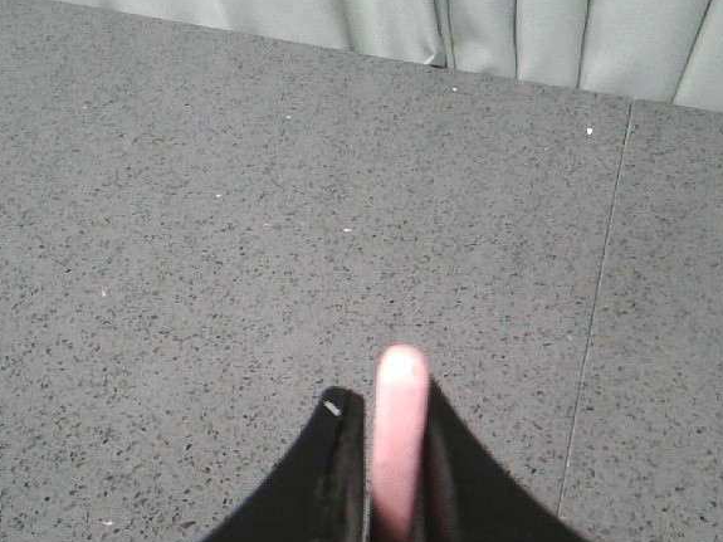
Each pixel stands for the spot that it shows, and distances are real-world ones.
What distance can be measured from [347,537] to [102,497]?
248mm

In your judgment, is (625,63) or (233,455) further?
(625,63)

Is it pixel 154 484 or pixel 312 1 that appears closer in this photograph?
pixel 154 484

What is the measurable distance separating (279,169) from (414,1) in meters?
0.172

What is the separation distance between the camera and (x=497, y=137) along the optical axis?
453mm

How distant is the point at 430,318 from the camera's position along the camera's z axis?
1.148ft

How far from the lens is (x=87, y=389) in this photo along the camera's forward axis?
331 mm

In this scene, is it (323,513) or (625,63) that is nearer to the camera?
(323,513)

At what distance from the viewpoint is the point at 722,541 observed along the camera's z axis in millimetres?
267

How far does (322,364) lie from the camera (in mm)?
334

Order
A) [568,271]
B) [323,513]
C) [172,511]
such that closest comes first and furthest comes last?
[323,513]
[172,511]
[568,271]

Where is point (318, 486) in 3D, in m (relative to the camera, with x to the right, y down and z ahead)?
(-0.005, 0.027, 0.080)

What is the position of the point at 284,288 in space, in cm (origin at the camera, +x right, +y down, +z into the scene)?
(-4.6, 1.0, 36.9)

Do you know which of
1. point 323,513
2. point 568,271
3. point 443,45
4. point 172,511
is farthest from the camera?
point 443,45

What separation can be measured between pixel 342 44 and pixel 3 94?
284 millimetres

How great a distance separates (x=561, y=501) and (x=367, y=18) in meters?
0.403

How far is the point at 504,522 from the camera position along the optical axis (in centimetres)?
7.0

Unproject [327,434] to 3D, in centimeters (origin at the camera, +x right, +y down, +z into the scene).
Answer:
(-0.5, 2.4, 9.3)

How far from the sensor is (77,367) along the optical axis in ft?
1.116

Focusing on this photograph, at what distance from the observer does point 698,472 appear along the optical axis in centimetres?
28.7

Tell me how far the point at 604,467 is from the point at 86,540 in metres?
0.237

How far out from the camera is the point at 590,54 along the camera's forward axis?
466mm

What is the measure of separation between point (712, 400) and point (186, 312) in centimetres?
28.3
